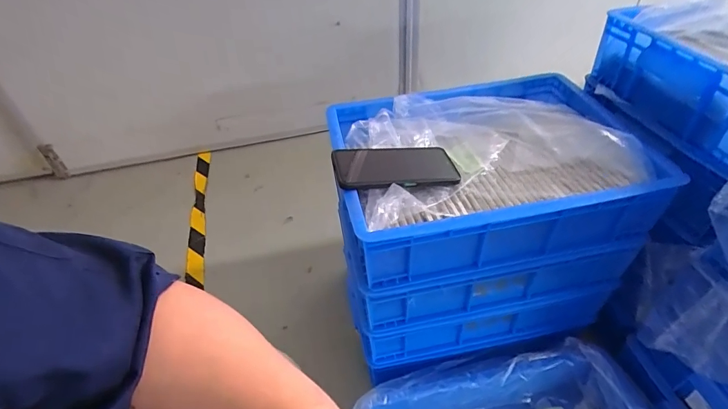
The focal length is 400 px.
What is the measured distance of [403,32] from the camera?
1.254 meters

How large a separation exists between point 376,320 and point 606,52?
54.7 cm

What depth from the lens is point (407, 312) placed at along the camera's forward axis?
0.573m

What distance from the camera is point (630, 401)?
0.568 metres

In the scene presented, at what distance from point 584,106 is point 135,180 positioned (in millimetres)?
1241

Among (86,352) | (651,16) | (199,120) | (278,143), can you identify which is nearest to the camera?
(86,352)

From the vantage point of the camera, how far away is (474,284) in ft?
1.804

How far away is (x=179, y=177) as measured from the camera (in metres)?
1.272

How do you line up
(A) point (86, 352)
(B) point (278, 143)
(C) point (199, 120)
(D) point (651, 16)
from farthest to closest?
(B) point (278, 143), (C) point (199, 120), (D) point (651, 16), (A) point (86, 352)

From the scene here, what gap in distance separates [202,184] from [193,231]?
0.811ft

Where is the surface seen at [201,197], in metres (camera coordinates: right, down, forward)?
(-0.475, -0.019, 1.167)

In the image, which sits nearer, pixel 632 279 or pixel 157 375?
pixel 157 375

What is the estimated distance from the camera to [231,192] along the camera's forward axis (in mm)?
1197

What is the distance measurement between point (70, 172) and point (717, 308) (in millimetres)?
1515

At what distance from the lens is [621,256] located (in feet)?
1.832

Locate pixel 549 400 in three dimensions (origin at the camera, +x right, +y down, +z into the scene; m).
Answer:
(0.315, 0.332, 0.677)

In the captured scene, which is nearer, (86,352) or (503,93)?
(86,352)

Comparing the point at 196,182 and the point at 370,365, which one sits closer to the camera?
the point at 370,365

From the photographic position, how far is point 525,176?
1.773 feet

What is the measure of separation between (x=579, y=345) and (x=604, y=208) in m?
0.272

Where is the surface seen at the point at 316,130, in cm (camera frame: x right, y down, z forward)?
(-15.9, -24.9, 134.1)

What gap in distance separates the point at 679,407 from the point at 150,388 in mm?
703

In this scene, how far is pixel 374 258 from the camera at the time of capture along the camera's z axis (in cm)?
46.9
